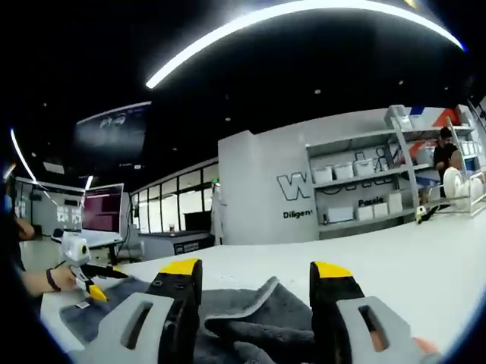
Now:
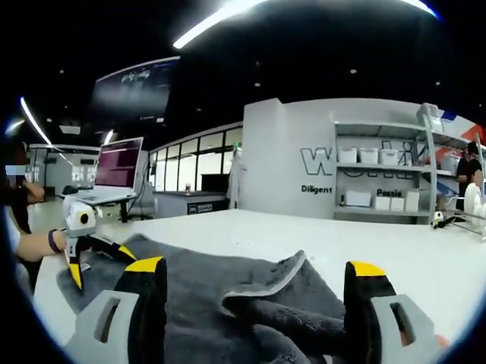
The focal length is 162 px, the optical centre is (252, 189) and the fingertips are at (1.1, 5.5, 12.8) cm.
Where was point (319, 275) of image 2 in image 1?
[294, 296]
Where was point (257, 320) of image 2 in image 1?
[236, 338]
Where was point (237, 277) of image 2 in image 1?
[220, 306]
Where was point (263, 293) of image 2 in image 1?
[238, 315]
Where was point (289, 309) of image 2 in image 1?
[261, 326]
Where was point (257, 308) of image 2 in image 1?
[234, 328]
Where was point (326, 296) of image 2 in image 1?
[304, 314]
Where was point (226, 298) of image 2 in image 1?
[206, 321]
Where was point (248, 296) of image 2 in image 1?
[224, 318]
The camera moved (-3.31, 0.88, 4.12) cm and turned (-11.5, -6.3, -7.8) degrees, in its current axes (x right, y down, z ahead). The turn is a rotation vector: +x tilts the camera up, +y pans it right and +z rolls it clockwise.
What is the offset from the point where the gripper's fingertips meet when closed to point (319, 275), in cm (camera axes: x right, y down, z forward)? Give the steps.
In image 1: (294, 296)
Lens distortion: too large to triangulate
Estimated depth ~ 23.9 cm
Right of the camera ~ 11.9 cm
Down from the camera ~ 15.2 cm
From the fingertips = (right, down, depth) - fingertips = (11.9, 15.2, 23.9) - (1.1, 5.5, 12.8) = (10.8, 9.7, 11.1) cm
Is that point where the fingertips would close? no
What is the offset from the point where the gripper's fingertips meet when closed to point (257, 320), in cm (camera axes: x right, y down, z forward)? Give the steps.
In image 1: (236, 338)
Lens distortion: too large to triangulate
Estimated depth ~ 13.8 cm
Right of the camera ~ 0.6 cm
Down from the camera ~ 14.8 cm
From the fingertips = (right, down, depth) - fingertips = (0.6, 14.8, 13.8) - (1.1, 5.5, 12.8) = (-0.5, 9.3, 1.0) cm
Is that point where the fingertips would close? no
